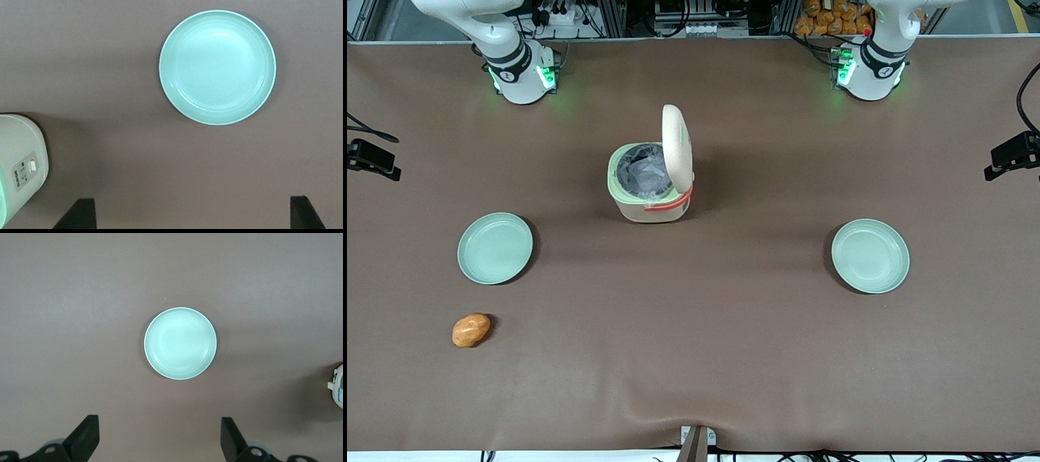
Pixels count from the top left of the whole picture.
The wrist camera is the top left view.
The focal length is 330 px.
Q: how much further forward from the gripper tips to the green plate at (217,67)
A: Close to 428 mm.
